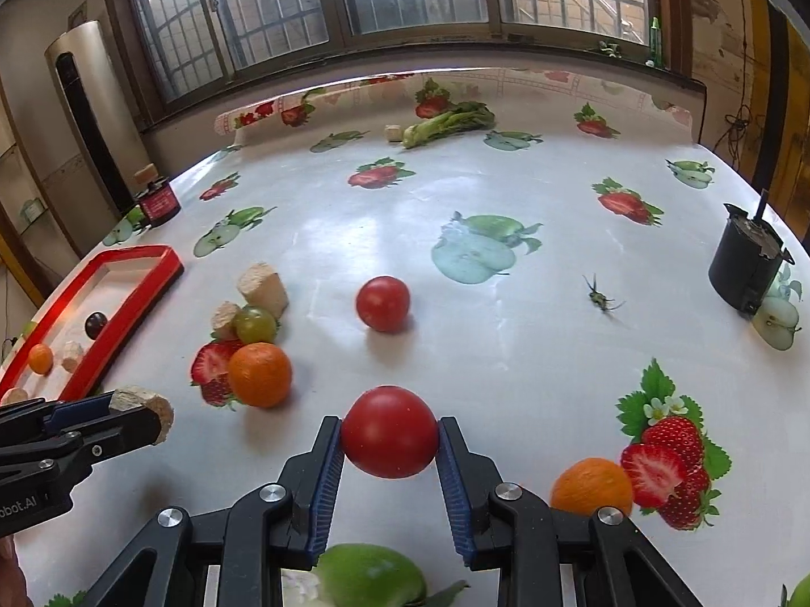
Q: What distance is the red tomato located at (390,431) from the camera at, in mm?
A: approx. 103 millimeters
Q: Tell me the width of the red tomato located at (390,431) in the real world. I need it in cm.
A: approx. 3.2 centimeters
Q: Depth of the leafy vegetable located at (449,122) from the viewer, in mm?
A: approx. 408 millimeters
